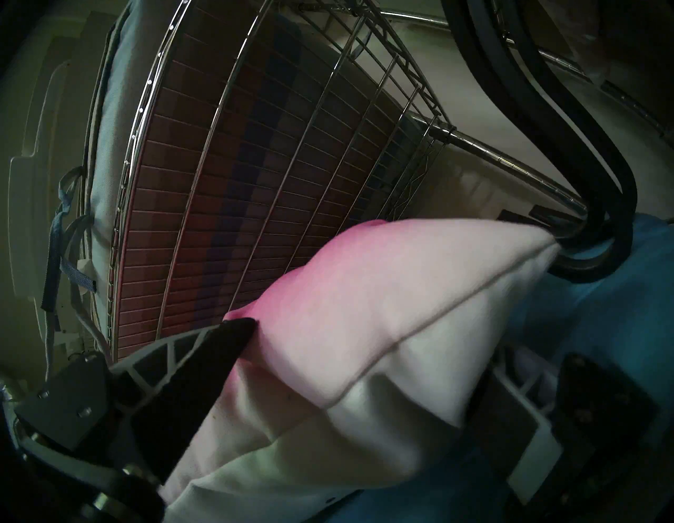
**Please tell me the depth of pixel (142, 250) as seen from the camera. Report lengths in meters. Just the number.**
0.214

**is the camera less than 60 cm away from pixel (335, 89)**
Yes.

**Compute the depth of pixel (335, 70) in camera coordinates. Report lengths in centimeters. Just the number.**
24.2

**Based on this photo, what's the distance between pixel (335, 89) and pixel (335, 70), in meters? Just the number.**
0.020

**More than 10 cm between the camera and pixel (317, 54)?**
Yes.

